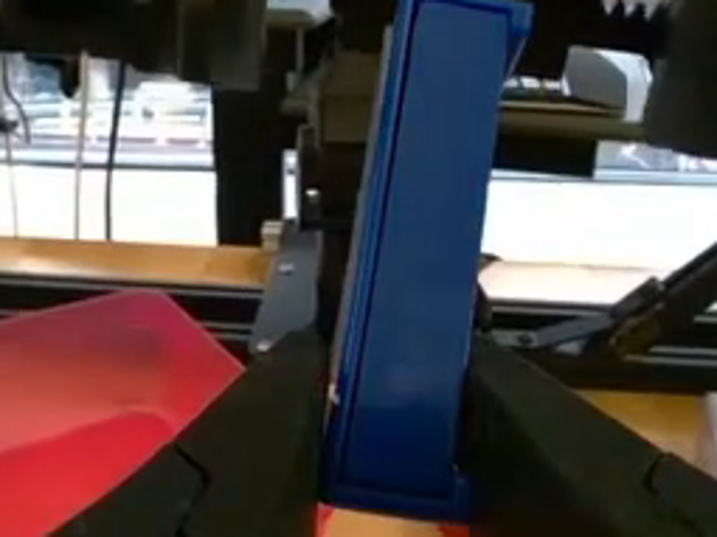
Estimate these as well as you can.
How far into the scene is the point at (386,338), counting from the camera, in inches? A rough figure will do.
4 inches
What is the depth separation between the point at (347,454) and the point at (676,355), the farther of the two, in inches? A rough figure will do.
18 inches
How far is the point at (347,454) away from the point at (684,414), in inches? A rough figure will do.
18 inches
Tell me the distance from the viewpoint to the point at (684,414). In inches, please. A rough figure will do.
20 inches
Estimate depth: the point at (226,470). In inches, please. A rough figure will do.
3 inches
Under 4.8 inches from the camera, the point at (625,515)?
yes
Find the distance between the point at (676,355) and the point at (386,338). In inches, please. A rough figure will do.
19 inches
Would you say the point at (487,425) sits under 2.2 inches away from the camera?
no
